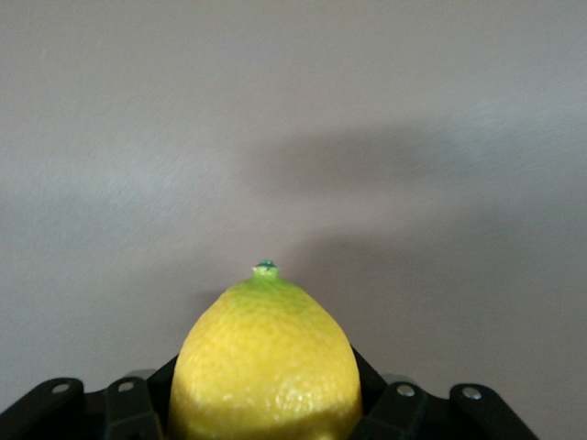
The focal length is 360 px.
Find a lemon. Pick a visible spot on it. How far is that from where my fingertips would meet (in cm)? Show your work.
Where the fingertips would meet: at (274, 358), depth ~ 16.4 cm
Lemon: at (266, 367), depth ~ 9.7 cm
Forward = object depth - fingertip depth = 9.7 - 16.4 = -6.7 cm
Right of the fingertips ~ 0.2 cm
Down from the fingertips ~ -2.3 cm
Total distance = sqrt(forward**2 + right**2 + down**2) = sqrt((-6.7)**2 + 0.2**2 + (-2.3)**2) = 7.1 cm
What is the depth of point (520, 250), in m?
0.19
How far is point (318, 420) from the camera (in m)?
0.10
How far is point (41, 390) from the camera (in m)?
0.10
